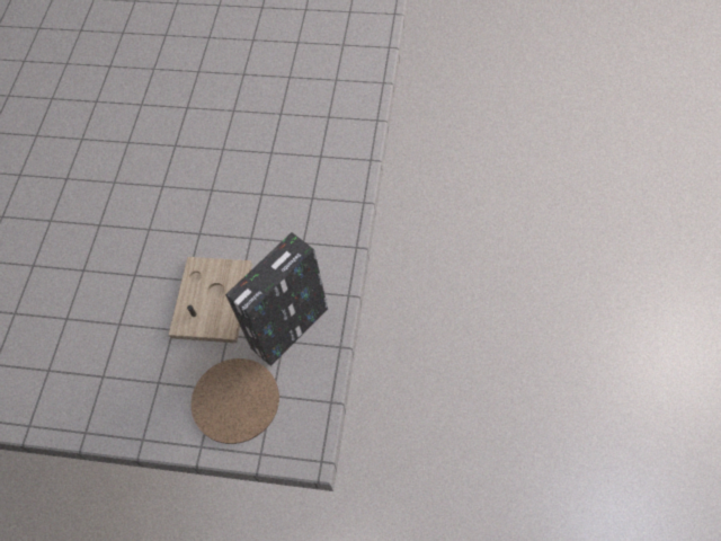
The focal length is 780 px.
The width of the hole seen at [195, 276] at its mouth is 0.5 inches.
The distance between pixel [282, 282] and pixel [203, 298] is 6.3 inches.
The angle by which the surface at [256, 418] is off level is 0 deg.
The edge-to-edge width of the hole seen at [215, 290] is 0.8 inches.
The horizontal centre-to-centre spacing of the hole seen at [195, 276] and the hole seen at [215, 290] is 1.2 inches.
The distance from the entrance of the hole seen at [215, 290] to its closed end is 0.2 inches.
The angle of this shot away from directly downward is 29 deg.
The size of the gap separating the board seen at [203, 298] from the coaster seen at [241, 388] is 0.7 inches.
